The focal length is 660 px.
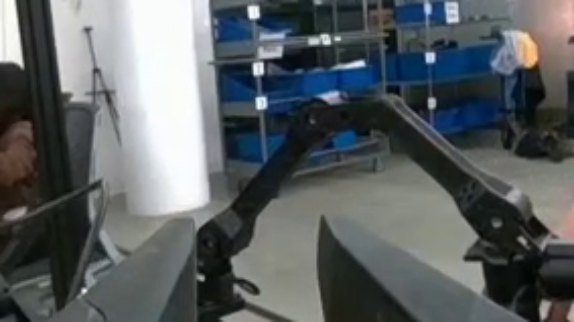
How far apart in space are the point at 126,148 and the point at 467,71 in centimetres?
310.1

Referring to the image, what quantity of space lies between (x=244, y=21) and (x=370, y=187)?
1766mm

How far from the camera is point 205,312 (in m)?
1.014

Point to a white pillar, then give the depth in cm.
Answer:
(157, 45), 484.4 cm

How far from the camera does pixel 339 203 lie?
5.164 m

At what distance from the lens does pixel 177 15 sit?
16.148ft

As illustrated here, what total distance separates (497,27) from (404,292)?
6394mm

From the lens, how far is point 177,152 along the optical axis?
4968 mm

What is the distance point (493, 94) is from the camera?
20.443ft

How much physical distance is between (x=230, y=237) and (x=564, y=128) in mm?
5421

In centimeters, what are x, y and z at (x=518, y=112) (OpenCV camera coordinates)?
(198.4, -43.3, 599.0)

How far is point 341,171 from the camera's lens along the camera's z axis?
20.421 ft

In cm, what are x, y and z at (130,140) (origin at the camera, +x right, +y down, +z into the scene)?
(-120.8, -15.7, 495.0)

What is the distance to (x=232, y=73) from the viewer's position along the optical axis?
221.42 inches

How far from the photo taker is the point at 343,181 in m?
5.891
